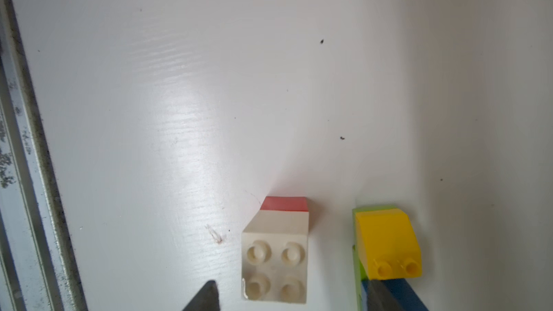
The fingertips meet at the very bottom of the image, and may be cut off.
Input: Operator question: is the red square plastic brick at (275, 203) on the right of the gripper? Yes or no?
Output: No.
Input: Report the distance the yellow brick at (387, 244) lies ahead of the fingertips along the gripper's heading. Report lengths in millimetres.
Output: ~44 millimeters.
Input: The yellow brick at (387, 244), left or right of the fingertips, and how much, in millimetres?
Output: 55 millimeters right.
Input: Along the gripper's pointing direction, would the red square plastic brick at (275, 203) lie beyond a 96 millimeters advance? Yes or no?
Output: No.
